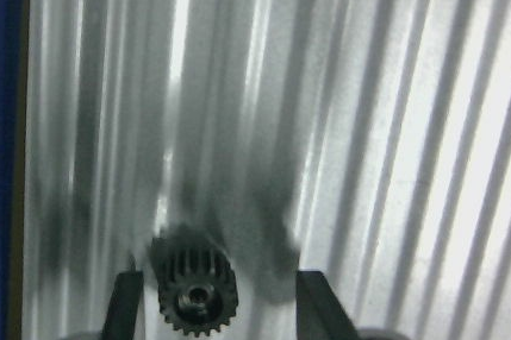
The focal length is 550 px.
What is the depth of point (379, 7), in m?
0.146
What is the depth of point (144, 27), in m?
0.146
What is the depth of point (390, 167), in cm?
15.9
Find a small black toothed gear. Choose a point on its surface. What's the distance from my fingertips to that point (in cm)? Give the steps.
Where the fingertips would meet: pixel (219, 303), depth ≈ 16.0 cm
Small black toothed gear: pixel (198, 300), depth ≈ 15.7 cm
Ahead = object depth - fingertip depth = 15.7 - 16.0 = -0.3 cm
Right of the fingertips ≈ -0.6 cm
Down from the fingertips ≈ -0.2 cm
Total distance = √(ahead² + right² + down²) = √((-0.3)² + (-0.6)² + (-0.2)²) = 0.7 cm
